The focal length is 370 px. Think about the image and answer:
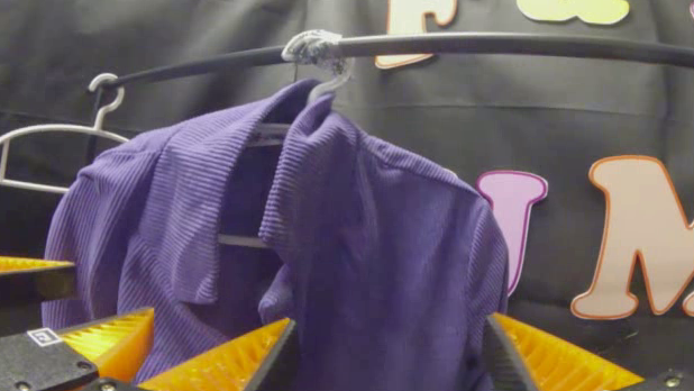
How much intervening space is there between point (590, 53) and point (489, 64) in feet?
1.565

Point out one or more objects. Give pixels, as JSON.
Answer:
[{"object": "shirt", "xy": [331, 289]}]

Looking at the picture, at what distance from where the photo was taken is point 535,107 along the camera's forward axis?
21.77 inches

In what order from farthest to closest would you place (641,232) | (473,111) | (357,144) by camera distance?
1. (473,111)
2. (641,232)
3. (357,144)

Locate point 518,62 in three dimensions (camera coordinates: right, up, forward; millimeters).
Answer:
(322, 287, 583)

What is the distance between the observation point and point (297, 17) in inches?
34.84

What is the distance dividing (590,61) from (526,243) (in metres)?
0.398

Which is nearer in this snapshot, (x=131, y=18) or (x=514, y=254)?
(x=514, y=254)

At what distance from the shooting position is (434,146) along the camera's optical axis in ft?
2.211

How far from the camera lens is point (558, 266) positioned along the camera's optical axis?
0.512 meters

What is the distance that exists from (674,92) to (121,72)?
3.689 ft

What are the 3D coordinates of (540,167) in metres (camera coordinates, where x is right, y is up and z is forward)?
(0.326, 0.050, 0.542)

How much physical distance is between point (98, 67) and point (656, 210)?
1.153 metres

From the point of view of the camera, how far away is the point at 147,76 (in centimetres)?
39.2

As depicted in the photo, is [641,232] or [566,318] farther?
[566,318]

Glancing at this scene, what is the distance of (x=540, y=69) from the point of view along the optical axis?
0.554 meters

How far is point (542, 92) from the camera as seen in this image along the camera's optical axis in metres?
0.546

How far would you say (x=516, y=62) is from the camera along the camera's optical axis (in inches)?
23.08
